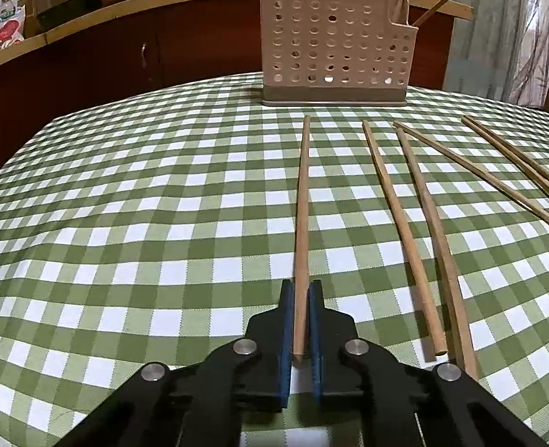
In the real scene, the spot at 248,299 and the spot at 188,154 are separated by 15.1 centimeters, point to point.
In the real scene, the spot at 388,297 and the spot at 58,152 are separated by 36.3 centimeters, point to point.
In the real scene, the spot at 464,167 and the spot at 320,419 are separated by 23.0 centimeters, point to point.
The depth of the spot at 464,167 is 21.6 centimeters.
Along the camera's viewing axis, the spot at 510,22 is 92.0 centimeters out.
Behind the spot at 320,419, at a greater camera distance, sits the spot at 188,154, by 14.7 centimeters.
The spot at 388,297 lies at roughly 12.9 centimeters from the camera.
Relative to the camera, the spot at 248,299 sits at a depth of 13.2 centimeters.
